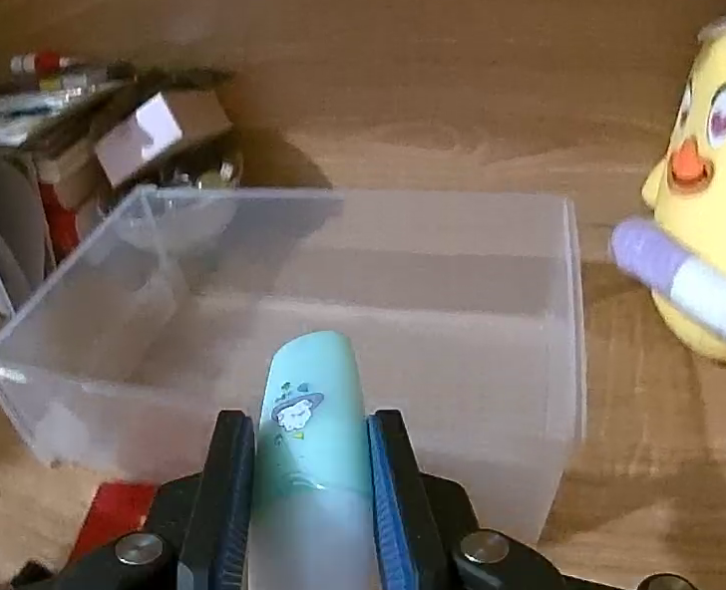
Which is more close to camera, the spot at 608,160 or the spot at 78,393? Format: JSON
Answer:
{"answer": "spot at 78,393"}
Camera-to-spot at 7,135 range in cm? Format: JSON
Answer:
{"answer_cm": 33.7}
Can you estimate how far the spot at 157,34 is from the spot at 545,357 in cm? Format: JSON
Answer:
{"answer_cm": 34.9}
Give me the depth of the spot at 545,357. (Unit: cm) Format: JSON
Answer:
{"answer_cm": 31.8}
what is distance of the spot at 157,34 to the camera
(Unit: cm) Format: JSON
Answer:
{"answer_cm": 41.0}
The spot at 190,108 or the spot at 112,434, which one's closer? Format: JSON
Answer:
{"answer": "spot at 112,434"}
How far do you reckon the spot at 608,160 is from the spot at 78,393 in cm? Format: JSON
Answer:
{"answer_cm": 34.3}
